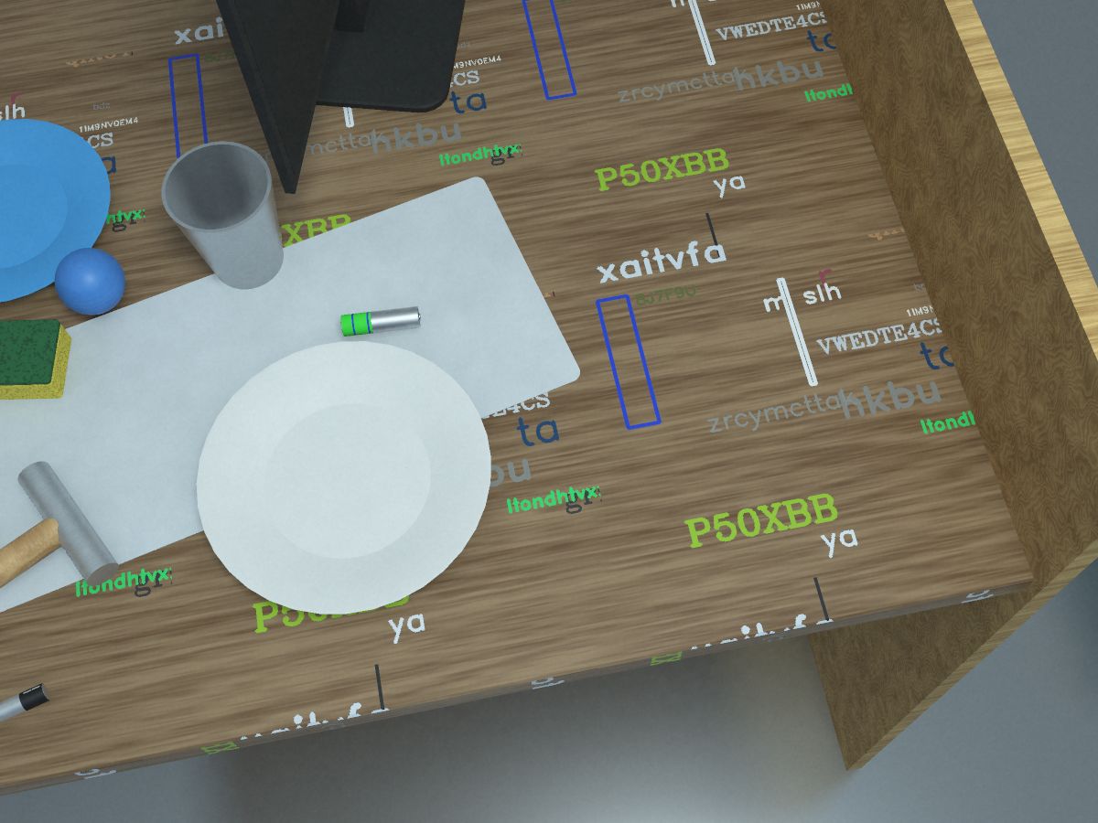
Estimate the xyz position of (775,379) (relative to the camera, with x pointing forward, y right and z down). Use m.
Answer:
(1.077, 0.188, -0.027)

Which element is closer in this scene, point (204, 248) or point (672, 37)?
point (204, 248)

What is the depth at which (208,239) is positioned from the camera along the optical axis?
1031mm

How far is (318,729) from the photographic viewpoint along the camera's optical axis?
0.981m

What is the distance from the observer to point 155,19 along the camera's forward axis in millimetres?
1257

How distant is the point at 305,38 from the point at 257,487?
1.164 ft

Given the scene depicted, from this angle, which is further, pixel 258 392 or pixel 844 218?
pixel 844 218

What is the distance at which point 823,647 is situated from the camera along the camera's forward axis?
171.9cm

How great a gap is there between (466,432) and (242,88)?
1.402 feet

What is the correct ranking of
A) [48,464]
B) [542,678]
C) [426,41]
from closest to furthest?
[542,678], [48,464], [426,41]

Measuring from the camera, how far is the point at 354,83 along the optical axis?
1205 mm

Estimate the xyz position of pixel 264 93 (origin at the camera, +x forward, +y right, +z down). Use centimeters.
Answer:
(91.7, -20.1, -22.5)

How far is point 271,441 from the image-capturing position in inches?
41.58

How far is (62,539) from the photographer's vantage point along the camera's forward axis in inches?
39.59

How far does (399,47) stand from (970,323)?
0.582 metres

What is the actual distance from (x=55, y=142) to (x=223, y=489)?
39.3 cm

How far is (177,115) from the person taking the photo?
1.207 meters
